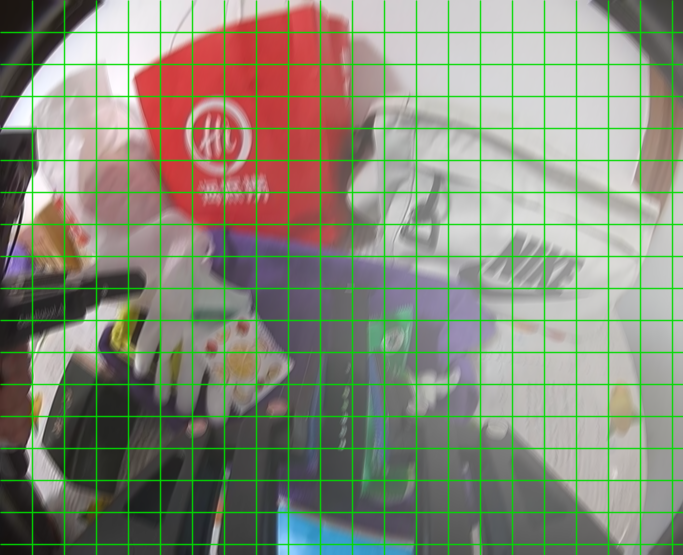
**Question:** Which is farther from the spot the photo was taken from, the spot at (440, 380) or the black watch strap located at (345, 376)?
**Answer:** spot at (440, 380)

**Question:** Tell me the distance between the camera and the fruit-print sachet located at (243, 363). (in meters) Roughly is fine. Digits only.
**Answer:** 0.19

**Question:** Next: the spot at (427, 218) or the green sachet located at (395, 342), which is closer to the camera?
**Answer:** green sachet located at (395, 342)

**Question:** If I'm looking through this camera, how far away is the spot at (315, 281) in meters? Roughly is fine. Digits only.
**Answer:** 0.27

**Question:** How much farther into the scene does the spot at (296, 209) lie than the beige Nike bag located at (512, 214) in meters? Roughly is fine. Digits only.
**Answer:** 0.09

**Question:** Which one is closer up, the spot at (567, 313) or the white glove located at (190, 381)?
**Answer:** white glove located at (190, 381)

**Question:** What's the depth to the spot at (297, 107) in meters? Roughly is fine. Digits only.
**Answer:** 0.18

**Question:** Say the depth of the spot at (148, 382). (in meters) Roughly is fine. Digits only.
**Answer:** 0.17

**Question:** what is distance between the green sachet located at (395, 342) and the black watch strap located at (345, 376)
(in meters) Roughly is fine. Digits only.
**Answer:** 0.06

